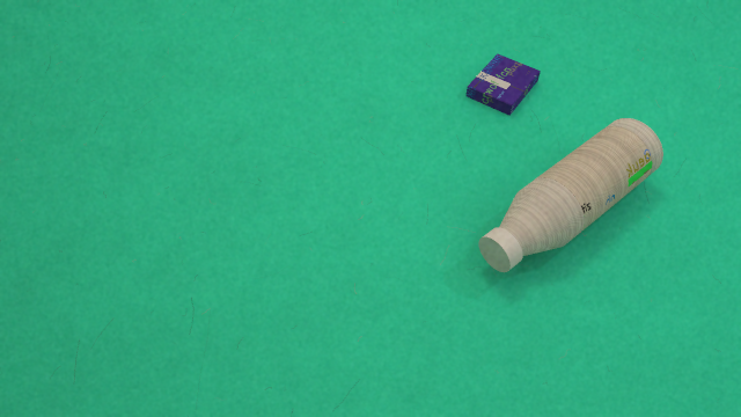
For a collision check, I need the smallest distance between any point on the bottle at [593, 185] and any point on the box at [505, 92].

80 mm

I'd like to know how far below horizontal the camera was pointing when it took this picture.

52 degrees

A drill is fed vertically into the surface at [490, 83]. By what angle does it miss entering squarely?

0 degrees

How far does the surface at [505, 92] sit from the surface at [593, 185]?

151 mm

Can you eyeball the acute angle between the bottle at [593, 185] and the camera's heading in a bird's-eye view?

51 degrees

